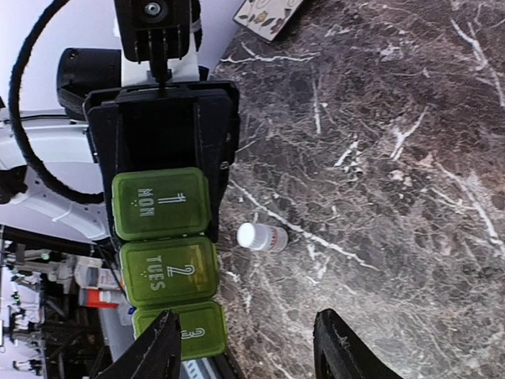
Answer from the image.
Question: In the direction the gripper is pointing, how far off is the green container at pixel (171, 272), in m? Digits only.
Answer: 0.024

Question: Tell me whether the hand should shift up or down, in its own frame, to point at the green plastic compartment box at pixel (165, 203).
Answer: up

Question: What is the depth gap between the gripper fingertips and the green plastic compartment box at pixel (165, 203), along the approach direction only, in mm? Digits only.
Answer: 39

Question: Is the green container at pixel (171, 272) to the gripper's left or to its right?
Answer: left

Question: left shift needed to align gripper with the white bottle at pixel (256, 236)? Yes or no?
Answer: no

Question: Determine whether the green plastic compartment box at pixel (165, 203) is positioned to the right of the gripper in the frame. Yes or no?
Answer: no

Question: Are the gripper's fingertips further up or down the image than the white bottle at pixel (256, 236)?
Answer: down

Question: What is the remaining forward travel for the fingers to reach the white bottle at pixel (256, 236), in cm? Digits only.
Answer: 19.8

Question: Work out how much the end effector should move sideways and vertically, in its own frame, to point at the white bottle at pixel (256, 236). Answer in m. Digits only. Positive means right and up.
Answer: [0.011, -0.110]

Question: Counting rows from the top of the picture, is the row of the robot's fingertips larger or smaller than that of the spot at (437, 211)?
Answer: larger

